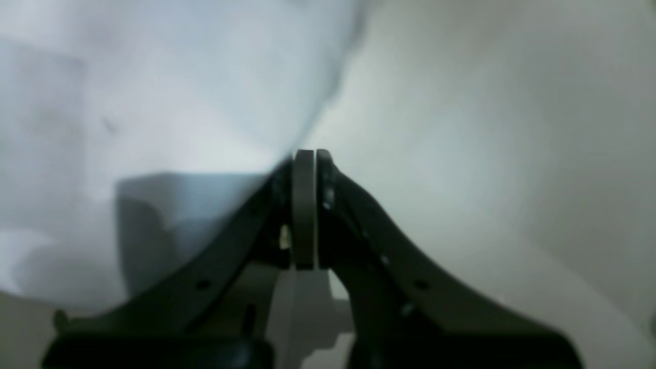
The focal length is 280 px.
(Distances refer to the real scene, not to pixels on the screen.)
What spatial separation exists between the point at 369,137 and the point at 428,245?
0.059m

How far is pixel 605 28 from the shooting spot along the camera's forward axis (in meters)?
0.136

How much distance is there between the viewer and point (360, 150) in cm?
12.1

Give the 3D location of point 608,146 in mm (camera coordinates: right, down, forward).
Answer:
(146, -20, 144)

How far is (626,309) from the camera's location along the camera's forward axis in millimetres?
160

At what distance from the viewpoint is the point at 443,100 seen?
0.125 m

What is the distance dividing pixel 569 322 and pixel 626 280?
4.3 cm

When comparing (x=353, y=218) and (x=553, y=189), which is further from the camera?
(x=553, y=189)

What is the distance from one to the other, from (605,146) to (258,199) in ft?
0.581

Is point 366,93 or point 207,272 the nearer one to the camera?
point 207,272

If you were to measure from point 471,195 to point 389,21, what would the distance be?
0.086 metres

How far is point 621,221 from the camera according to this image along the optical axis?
0.152 m

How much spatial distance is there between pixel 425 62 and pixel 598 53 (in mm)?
94

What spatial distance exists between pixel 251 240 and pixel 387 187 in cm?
7.3

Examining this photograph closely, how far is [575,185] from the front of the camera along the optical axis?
143 millimetres

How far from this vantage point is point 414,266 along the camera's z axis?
63 mm

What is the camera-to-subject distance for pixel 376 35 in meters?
0.115

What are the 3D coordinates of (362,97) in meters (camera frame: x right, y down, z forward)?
(0.014, -0.037, 0.118)

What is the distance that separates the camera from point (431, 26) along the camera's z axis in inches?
4.68

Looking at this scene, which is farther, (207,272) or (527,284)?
(527,284)

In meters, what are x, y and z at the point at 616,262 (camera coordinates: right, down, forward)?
(0.162, 0.044, 0.155)
